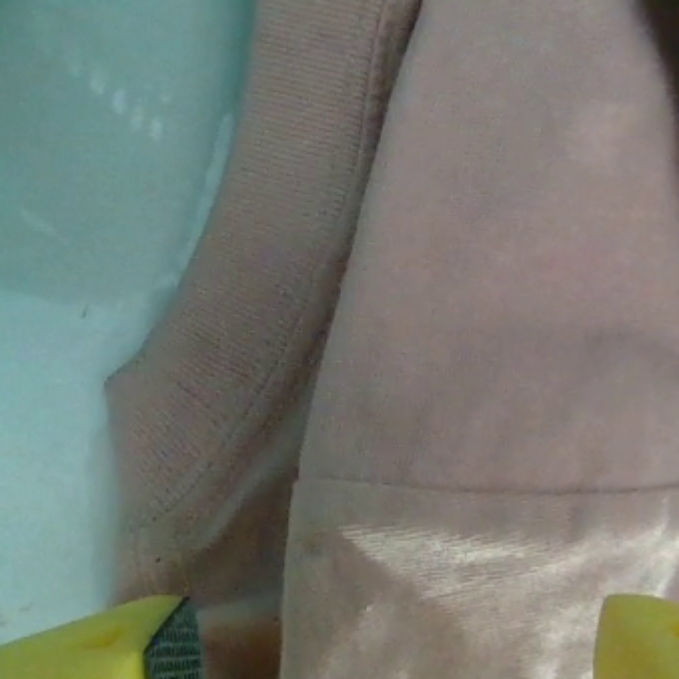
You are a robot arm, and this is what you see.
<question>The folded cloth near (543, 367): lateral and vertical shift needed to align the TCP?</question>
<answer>1.1 inches right / 0.1 inches up</answer>
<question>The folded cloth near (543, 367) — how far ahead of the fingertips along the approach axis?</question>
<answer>2.6 inches</answer>
